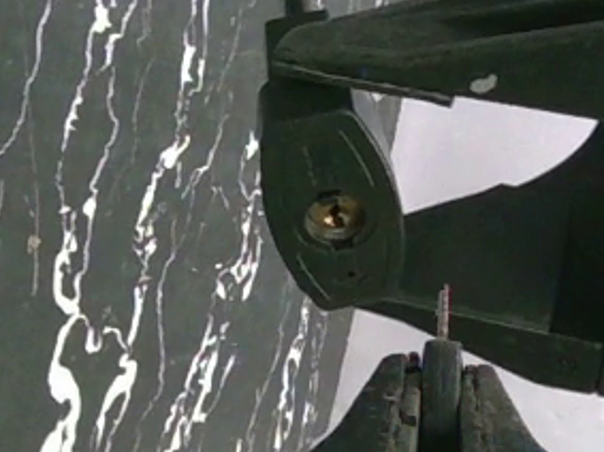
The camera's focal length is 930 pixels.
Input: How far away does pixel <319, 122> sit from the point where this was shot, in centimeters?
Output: Around 19.5 centimeters
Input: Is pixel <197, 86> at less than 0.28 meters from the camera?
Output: No
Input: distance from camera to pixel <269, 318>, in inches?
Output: Around 22.2 inches
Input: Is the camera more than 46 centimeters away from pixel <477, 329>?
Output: No
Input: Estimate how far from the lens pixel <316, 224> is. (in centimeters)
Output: Around 20.9 centimeters
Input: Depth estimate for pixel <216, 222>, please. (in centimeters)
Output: Around 46.6 centimeters
